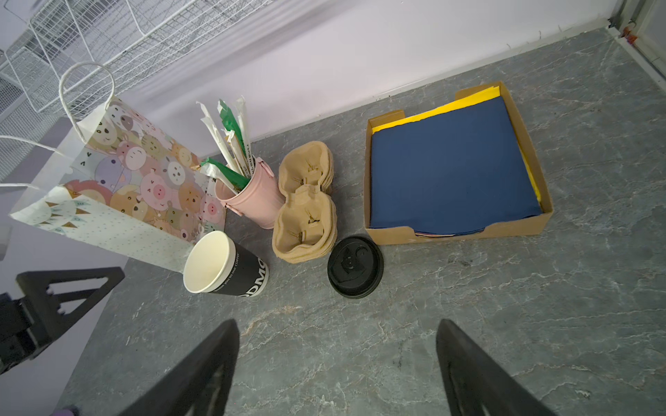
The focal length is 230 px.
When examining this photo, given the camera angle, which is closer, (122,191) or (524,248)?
(524,248)

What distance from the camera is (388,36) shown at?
1.494ft

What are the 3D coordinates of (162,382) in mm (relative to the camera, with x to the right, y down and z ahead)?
(-51, 50, 69)

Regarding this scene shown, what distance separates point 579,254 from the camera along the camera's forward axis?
260mm

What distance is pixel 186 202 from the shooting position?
1.528ft

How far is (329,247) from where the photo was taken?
13.63 inches

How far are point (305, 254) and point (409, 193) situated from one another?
0.571 feet

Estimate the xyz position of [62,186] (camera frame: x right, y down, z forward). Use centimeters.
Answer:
(-34.9, -1.6, 29.7)

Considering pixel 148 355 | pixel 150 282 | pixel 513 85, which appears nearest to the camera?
pixel 513 85

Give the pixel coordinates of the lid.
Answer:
(355, 266)

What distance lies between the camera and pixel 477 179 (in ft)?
1.023

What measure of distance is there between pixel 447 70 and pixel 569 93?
209 millimetres

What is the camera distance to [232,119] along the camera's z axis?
32.5 cm

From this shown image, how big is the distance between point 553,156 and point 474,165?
0.349 ft

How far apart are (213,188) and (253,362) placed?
1.198ft

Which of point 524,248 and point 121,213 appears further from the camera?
point 121,213

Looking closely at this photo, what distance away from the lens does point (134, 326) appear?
1.701ft

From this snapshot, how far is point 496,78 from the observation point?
415mm
